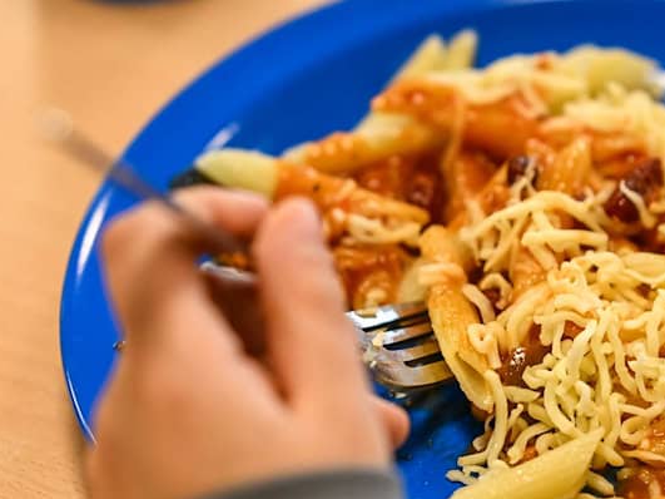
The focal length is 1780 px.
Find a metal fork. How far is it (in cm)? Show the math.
Position in the image: (375, 327)
Edge pixels: (36, 124), (446, 380)
Span in pixels = sqrt((446 - 36)**2 + (380 - 124)**2) = 483 px
Real span ~ 10.7 cm
Depth = focal length * real span / span in pixels = 1780 * 10.7 / 483 = 39.4 cm
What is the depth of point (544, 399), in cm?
38.8
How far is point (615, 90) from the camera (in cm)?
46.4
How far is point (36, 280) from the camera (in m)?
0.439
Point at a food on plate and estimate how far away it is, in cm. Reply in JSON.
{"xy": [648, 321], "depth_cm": 39.4}
